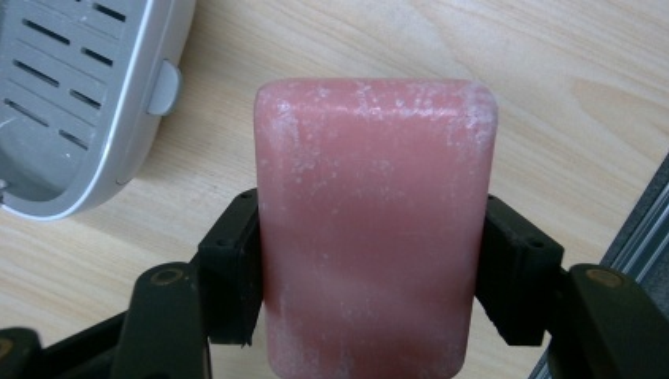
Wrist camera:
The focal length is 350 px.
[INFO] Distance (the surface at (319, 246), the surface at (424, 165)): 2.8 centimeters
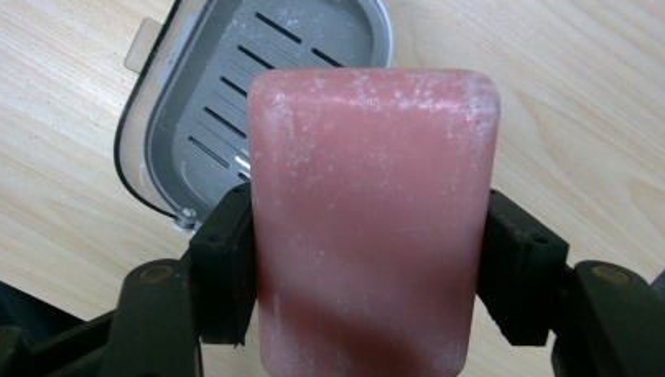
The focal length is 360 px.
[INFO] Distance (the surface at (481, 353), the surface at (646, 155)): 15.7 centimeters
